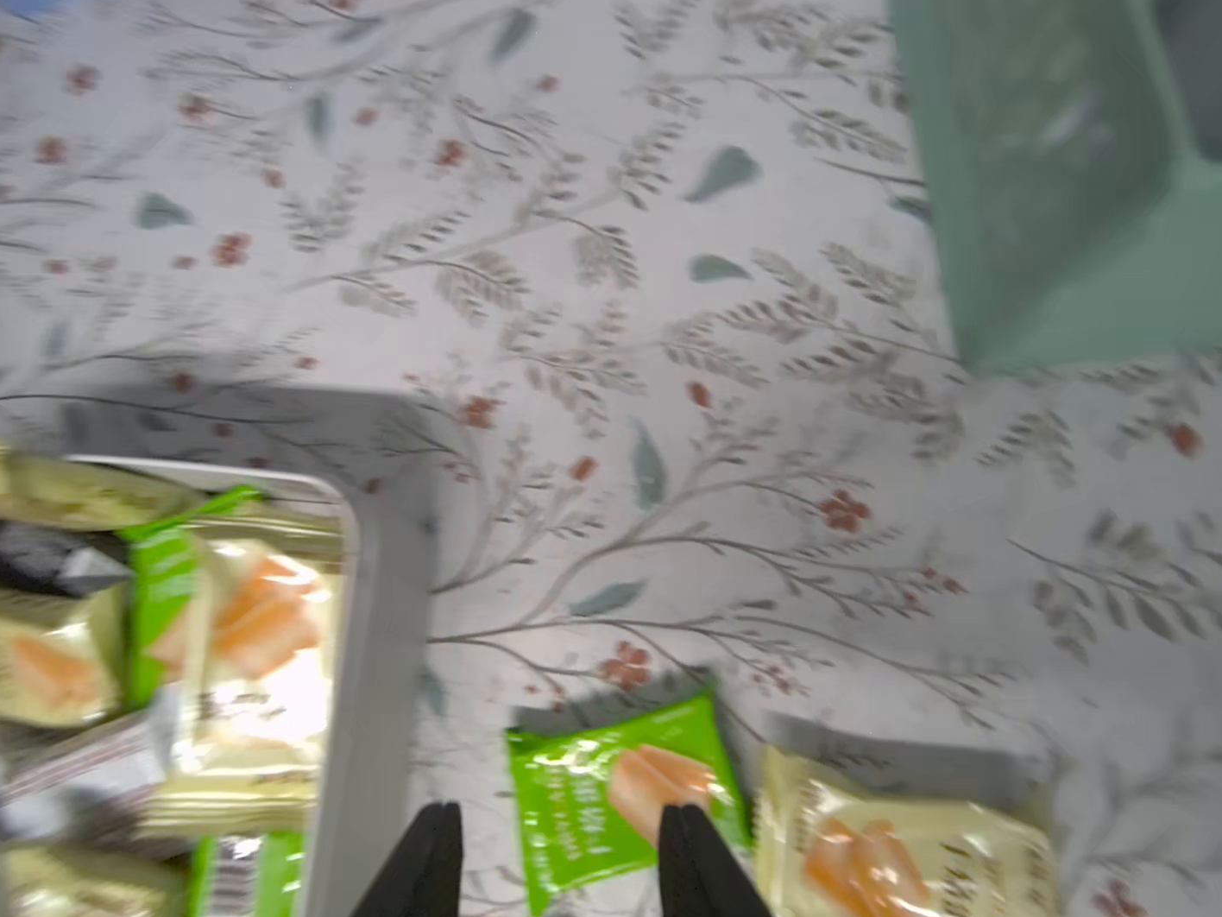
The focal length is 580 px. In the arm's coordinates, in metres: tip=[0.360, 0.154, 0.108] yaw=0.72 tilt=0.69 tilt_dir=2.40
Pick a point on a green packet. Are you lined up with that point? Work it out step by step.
Green packet: pixel (606, 802)
Spot straight below the gripper: (595, 739)
Gap right in the picture ≈ 0.004 m
Gap up in the picture ≈ -0.018 m
Picture right, in the arm's axes = (cos(yaw), sin(yaw)) = (cos(0.72), sin(0.72)) = (0.752, 0.659)
Picture up, in the arm's axes = (-sin(yaw), cos(yaw)) = (-0.659, 0.752)
Move = gap right × picture right + gap up × picture up = 0.004 × (0.752, 0.659) + (-0.018) × (-0.659, 0.752) = (0.015, -0.011) m
Target = tip + move = (0.360, 0.154) + (0.015, -0.011) = (0.375, 0.143) m
Distance to move = √(0.015² + (-0.011)²) = 0.019 m
Lined up (within 0.02 m)? 0.019 < 0.02, so yes
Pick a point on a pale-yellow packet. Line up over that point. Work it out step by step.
Pale-yellow packet: pixel (910, 864)
Spot straight below the gripper: (595, 739)
Gap right in the picture ≈ 0.093 m
Gap up in the picture ≈ -0.029 m
Picture right, in the arm's axes = (cos(yaw), sin(yaw)) = (cos(0.72), sin(0.72)) = (0.752, 0.659)
Picture up, in the arm's axes = (-sin(yaw), cos(yaw)) = (-0.659, 0.752)
Move = gap right × picture right + gap up × picture up = 0.093 × (0.752, 0.659) + (-0.029) × (-0.659, 0.752) = (0.089, 0.039) m
Target = tip + move = (0.360, 0.154) + (0.089, 0.039) = (0.449, 0.193) m
Distance to move = √(0.089² + 0.039²) = 0.097 m
Lined up to begin with (within 0.02 m)? 0.097 ≥ 0.02, so no
